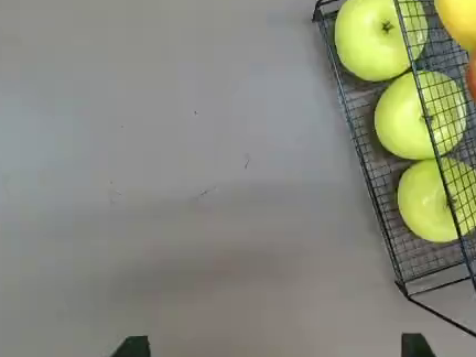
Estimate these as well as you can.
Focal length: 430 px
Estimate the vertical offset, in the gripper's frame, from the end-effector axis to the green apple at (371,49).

17.4 cm up

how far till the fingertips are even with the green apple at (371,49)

about 35.7 cm

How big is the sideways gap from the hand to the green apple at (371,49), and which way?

8.6 cm to the right

